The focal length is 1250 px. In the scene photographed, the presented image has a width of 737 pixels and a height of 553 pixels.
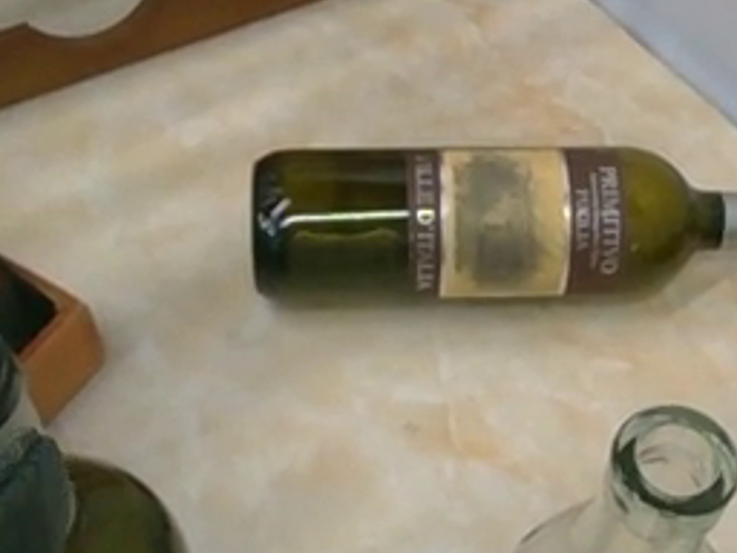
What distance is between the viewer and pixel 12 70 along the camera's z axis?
695 millimetres

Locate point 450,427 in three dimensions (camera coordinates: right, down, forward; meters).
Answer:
(0.039, 0.070, 0.579)

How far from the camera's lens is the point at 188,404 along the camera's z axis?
0.588 metres

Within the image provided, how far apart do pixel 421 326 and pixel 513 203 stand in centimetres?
8.5

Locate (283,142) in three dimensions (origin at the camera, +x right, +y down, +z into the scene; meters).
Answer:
(-0.045, -0.073, 0.688)

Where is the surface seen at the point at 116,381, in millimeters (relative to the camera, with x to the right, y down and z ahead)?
(-117, 49, 597)

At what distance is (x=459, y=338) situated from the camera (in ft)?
1.995

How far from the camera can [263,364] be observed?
1.974 ft

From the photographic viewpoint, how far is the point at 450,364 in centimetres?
60.0

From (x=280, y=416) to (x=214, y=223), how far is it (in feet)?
0.397

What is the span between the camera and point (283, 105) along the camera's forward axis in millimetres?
703

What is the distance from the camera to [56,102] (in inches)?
27.77

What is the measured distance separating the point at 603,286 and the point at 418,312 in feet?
0.307

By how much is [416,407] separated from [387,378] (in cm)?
2.1

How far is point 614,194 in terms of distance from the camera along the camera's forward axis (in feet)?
1.864

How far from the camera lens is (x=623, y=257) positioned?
57.1 cm

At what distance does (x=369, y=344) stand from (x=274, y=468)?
7.9cm

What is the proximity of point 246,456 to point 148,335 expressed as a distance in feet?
0.273
